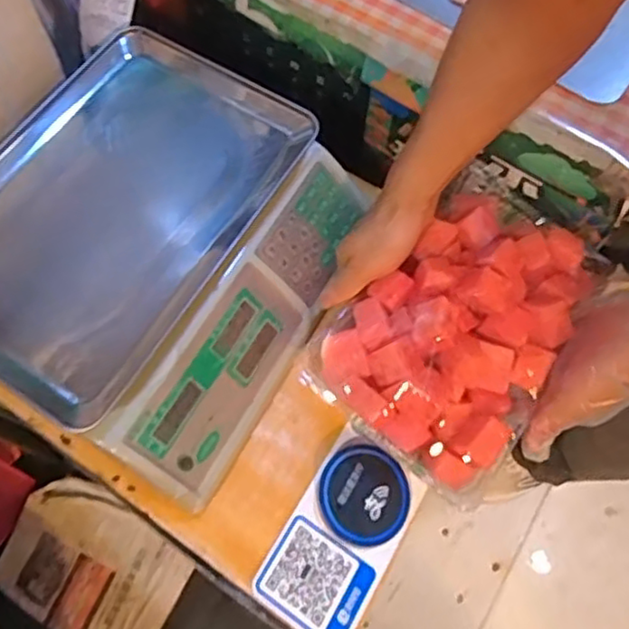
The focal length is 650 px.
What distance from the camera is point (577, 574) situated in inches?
47.92

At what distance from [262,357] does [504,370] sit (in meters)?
0.205

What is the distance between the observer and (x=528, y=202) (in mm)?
673

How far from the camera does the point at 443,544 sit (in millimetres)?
1212

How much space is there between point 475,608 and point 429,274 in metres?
0.830

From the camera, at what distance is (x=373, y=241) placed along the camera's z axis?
20.75 inches

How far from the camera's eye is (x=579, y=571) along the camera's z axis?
121.8 centimetres

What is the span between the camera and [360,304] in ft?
1.854

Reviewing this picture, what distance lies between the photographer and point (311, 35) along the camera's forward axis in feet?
2.060

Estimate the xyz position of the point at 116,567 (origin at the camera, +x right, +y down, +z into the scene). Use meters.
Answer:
(-0.321, 0.394, 1.124)

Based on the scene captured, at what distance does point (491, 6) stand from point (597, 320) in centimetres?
29.0

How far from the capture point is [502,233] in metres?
0.597

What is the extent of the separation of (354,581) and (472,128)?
0.374 metres

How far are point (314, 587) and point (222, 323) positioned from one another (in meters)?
0.223

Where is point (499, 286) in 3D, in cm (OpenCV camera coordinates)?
(15.1, -2.7, 54.3)

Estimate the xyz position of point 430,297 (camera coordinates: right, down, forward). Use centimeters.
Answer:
(9.7, -1.9, 55.6)

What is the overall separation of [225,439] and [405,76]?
0.367 m

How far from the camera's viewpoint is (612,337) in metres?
0.517
